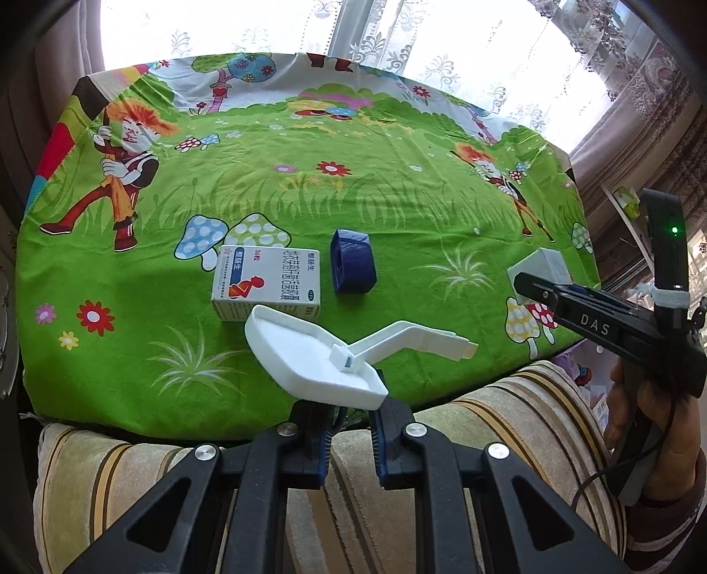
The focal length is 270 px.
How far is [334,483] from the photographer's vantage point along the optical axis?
0.113 meters

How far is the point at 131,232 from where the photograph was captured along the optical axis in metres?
0.191

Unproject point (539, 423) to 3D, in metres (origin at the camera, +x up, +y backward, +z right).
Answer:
(-0.081, -0.141, 0.132)

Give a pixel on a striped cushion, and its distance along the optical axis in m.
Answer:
(486, 424), 0.146 m

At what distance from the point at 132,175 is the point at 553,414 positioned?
0.470m

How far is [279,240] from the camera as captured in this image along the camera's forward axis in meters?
0.225

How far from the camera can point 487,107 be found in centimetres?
56.6

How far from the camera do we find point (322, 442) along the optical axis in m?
0.072

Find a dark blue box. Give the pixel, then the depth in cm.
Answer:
(352,267), 20.3 cm

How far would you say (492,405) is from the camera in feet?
0.536

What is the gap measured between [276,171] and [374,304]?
0.185 m

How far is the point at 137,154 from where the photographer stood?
0.223 metres

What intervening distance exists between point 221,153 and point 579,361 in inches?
20.92

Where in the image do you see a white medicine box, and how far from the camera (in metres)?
[265,283], 0.161 metres

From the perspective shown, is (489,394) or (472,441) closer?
(472,441)

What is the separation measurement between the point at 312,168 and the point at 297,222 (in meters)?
0.094

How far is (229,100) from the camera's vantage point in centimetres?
34.3

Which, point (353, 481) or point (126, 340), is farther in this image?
point (126, 340)

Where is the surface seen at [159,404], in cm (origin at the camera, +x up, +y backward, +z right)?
(-6.7, -14.3, -12.8)

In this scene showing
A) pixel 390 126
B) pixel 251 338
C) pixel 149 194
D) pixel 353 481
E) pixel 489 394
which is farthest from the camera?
pixel 390 126

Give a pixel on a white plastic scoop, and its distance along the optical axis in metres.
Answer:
(309,356), 0.088 metres
